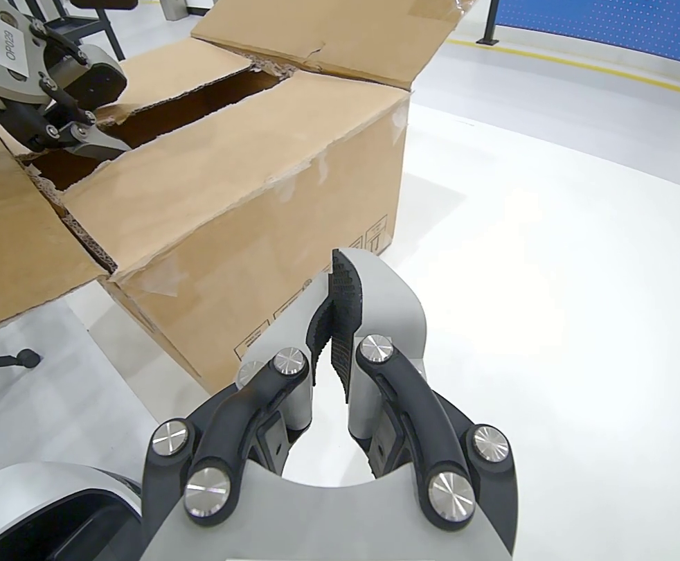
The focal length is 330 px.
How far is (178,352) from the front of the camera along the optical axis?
20.4cm

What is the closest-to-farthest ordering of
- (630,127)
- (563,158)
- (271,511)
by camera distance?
1. (271,511)
2. (563,158)
3. (630,127)

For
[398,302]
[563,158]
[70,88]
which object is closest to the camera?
[398,302]

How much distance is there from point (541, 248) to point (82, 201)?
40.0 centimetres

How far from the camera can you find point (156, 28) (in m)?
3.31

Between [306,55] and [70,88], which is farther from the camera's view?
[306,55]

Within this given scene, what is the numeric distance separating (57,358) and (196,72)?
3.686ft

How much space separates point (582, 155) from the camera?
0.46 meters

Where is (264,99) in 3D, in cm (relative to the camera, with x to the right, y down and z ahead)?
(-6.5, -14.3, 26.1)

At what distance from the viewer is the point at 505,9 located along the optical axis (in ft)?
7.35

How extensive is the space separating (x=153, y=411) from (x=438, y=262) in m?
0.29

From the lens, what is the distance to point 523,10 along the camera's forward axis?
2184 millimetres

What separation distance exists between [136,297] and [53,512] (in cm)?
59.2

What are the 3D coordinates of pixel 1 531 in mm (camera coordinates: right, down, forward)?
(-488, 364, 439)

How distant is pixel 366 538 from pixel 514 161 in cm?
51.0

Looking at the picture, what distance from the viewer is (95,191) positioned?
193 millimetres

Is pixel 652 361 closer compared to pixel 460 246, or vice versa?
pixel 652 361

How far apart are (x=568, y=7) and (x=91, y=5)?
2996 millimetres

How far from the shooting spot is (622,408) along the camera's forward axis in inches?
9.66

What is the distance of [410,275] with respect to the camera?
1.107ft

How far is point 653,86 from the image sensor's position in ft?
6.21

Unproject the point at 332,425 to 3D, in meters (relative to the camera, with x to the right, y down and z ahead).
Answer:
(-0.010, 0.111, 0.252)

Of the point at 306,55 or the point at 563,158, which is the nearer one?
the point at 306,55
